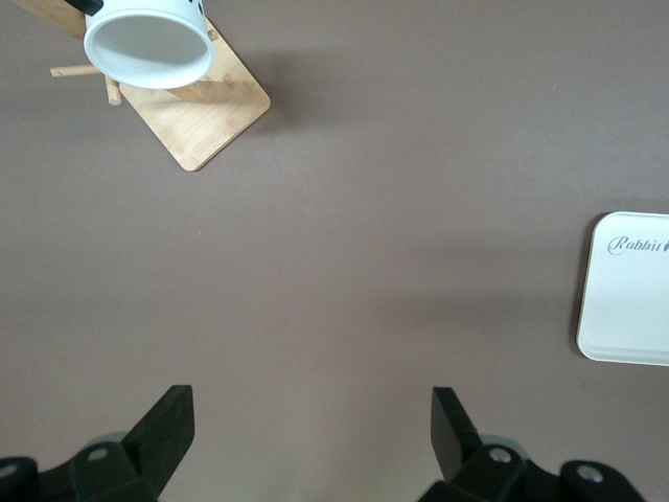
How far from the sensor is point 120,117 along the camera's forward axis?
0.589m

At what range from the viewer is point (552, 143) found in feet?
1.859

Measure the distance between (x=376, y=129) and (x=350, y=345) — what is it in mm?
322

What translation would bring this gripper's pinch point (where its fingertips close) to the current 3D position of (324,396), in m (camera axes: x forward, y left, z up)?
(0.469, 0.010, -0.159)

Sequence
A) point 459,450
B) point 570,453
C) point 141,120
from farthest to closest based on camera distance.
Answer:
point 570,453 → point 141,120 → point 459,450

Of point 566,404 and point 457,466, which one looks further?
point 566,404

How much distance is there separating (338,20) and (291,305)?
1.352ft

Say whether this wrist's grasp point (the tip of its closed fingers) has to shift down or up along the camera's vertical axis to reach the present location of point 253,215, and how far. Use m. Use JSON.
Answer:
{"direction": "up", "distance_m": 0.121}

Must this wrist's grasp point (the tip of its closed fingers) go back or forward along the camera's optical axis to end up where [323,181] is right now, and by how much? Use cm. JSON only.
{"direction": "forward", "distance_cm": 42.4}

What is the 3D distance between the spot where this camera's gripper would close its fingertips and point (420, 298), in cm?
46.1

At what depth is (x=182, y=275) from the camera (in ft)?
2.024

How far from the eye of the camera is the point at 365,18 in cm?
55.5

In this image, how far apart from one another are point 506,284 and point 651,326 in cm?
22.2

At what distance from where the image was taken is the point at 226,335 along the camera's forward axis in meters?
0.626

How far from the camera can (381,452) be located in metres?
0.641

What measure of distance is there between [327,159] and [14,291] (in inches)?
21.02

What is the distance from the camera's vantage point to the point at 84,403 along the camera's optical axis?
653mm

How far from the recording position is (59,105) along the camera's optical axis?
59.0cm

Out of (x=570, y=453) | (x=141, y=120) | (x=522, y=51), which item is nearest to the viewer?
(x=522, y=51)

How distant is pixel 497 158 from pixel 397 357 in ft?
1.068

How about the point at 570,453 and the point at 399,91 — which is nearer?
the point at 399,91

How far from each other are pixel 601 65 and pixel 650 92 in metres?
0.077

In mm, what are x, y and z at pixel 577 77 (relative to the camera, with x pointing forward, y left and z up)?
(553, -330, 245)

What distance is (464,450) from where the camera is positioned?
0.374 feet

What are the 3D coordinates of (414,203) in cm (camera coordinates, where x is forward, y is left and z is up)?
(58.7, -11.1, 7.5)

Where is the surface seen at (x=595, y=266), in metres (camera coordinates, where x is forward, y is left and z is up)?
(0.581, -0.372, -0.016)
